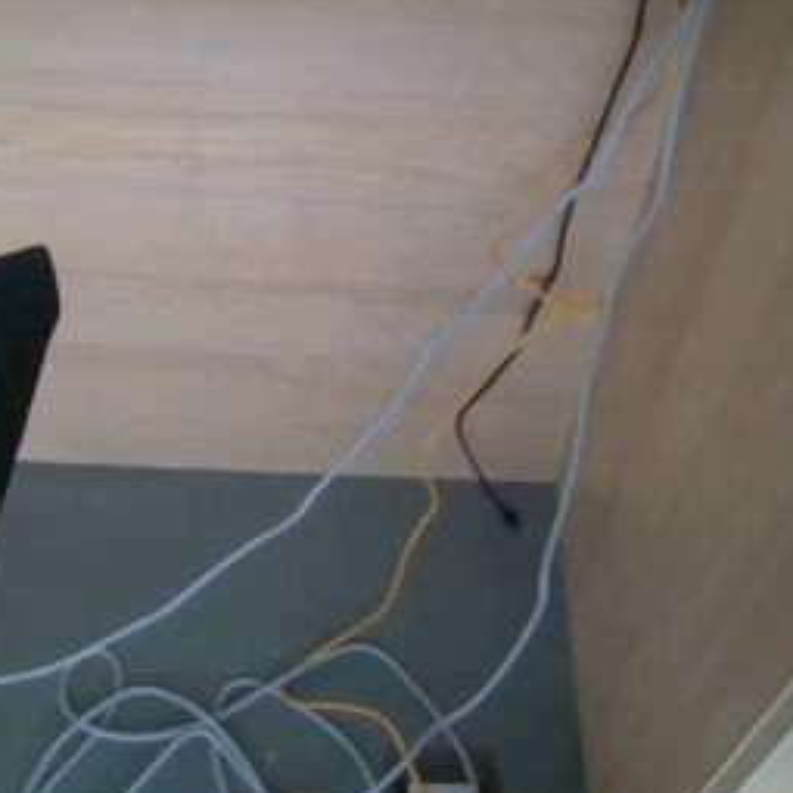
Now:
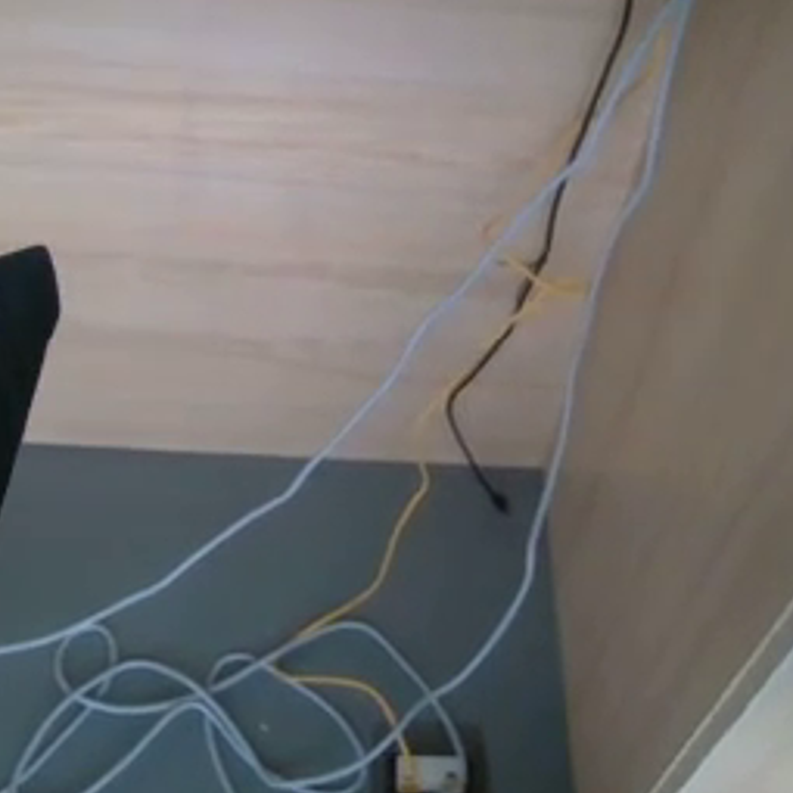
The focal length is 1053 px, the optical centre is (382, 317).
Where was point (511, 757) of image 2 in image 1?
[525, 784]
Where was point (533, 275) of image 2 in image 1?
[542, 293]
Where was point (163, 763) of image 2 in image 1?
[169, 792]
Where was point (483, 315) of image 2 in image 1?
[494, 332]
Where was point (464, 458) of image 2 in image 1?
[474, 475]
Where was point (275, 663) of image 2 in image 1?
[282, 689]
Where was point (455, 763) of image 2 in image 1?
[468, 791]
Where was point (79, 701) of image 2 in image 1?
[83, 729]
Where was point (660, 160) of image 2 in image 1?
[674, 174]
